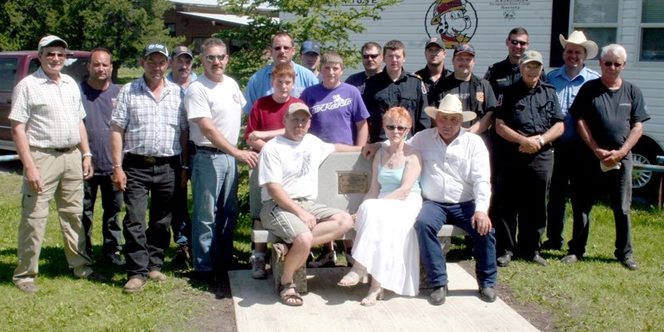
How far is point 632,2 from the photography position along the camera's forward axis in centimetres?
946

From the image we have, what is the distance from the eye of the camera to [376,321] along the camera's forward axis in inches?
195

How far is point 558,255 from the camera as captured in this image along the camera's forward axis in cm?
677

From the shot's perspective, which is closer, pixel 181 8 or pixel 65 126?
pixel 65 126

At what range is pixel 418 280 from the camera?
5.44 m

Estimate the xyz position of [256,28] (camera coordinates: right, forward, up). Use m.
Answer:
(-0.83, 7.63, 1.50)

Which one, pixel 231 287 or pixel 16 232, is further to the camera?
pixel 16 232

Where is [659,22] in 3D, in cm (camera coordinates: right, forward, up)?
(438, 936, 191)

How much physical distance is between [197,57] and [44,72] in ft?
9.06

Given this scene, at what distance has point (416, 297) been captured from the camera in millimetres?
5441

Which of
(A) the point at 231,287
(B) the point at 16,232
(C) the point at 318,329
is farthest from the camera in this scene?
(B) the point at 16,232

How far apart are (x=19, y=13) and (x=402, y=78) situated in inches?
845

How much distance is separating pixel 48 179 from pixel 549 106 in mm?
4245

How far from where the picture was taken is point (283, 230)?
524cm

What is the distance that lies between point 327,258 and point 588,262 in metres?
2.43

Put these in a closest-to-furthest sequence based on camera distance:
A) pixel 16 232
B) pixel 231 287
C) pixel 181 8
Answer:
1. pixel 231 287
2. pixel 16 232
3. pixel 181 8

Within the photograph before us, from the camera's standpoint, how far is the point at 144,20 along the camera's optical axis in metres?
23.4

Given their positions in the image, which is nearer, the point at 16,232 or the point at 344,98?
the point at 344,98

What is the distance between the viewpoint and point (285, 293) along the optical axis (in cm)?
526

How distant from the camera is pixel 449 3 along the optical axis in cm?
1055

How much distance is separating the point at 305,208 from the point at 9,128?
8.09 m

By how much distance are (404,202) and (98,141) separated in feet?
8.95

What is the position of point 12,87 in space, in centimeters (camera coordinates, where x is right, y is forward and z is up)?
(-524, 1147, 129)
